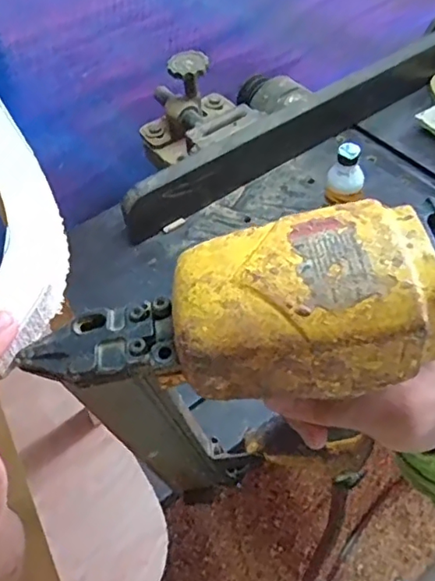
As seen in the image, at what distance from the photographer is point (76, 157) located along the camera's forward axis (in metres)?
1.337

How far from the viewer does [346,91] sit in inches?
39.90

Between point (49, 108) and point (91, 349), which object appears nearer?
point (91, 349)

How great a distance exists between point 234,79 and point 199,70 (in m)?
0.485

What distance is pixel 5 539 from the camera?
196mm

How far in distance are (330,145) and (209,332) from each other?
950 millimetres

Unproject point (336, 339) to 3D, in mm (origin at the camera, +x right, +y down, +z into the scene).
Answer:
(39, 15, 181)

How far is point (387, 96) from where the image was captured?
42.97 inches

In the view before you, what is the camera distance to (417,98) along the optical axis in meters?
1.119

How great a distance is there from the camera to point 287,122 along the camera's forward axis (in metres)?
0.975

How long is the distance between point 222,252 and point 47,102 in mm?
1170

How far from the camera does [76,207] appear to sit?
1420 mm

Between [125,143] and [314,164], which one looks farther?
[125,143]

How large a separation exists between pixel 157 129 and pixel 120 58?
23.7 centimetres

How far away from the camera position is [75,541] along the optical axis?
65.1cm

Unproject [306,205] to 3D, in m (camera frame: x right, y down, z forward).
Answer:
(0.159, -0.154, 0.964)

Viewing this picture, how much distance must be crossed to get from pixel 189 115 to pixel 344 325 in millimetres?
929

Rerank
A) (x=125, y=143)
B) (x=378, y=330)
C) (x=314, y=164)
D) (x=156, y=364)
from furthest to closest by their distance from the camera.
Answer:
(x=125, y=143) > (x=314, y=164) > (x=156, y=364) > (x=378, y=330)

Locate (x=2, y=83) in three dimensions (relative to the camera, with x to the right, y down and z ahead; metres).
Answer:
(-0.479, -0.462, 1.155)

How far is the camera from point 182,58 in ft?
3.223

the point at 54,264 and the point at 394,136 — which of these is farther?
the point at 394,136

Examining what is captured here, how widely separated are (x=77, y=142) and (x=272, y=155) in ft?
1.798

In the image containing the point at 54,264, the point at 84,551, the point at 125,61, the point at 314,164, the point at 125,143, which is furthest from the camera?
the point at 125,143
